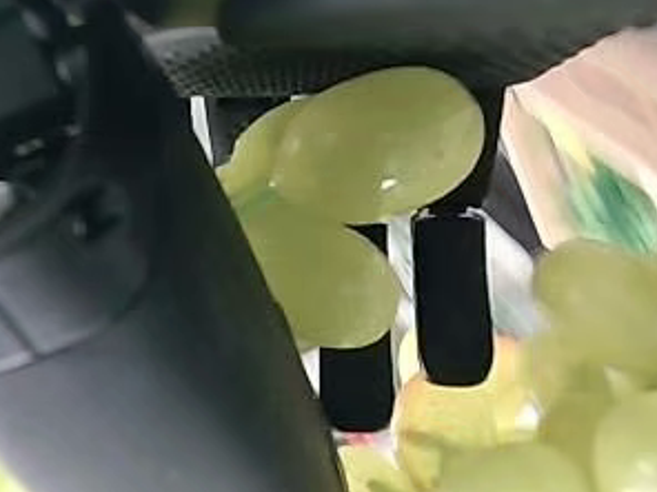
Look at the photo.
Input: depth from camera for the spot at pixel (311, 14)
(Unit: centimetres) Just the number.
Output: 6.7
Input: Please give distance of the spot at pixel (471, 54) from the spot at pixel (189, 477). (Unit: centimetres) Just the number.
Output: 6.3
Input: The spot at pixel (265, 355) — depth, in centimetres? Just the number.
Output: 7.6
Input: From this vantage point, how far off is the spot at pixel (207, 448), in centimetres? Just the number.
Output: 7.3
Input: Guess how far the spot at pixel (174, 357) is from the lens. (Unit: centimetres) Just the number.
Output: 6.6
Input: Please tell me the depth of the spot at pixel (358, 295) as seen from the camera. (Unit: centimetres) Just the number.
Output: 11.2
